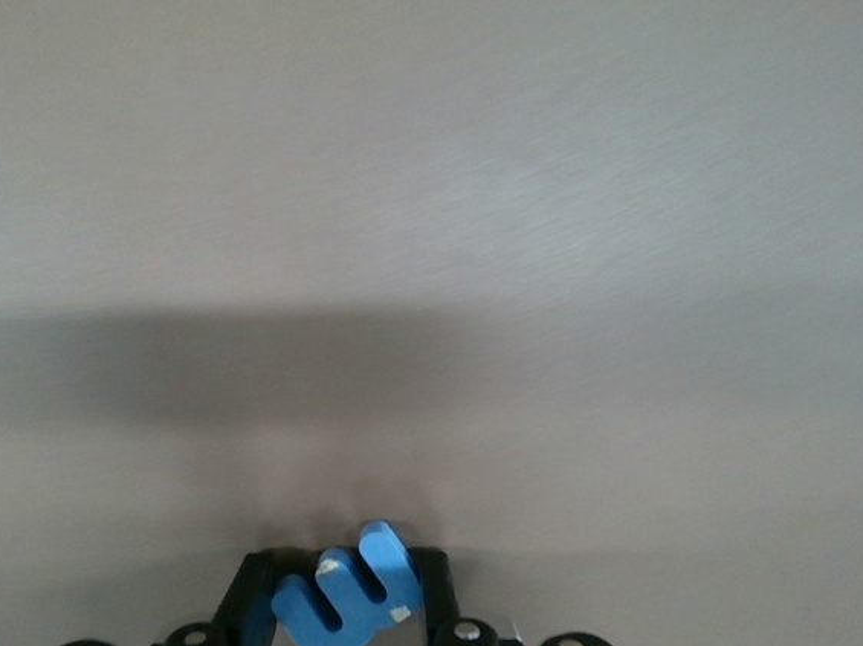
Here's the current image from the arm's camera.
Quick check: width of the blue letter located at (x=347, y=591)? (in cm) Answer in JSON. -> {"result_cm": 2.4}
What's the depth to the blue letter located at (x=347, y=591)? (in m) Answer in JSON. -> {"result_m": 0.144}
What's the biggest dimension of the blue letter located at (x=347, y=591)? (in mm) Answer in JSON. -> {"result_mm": 36}
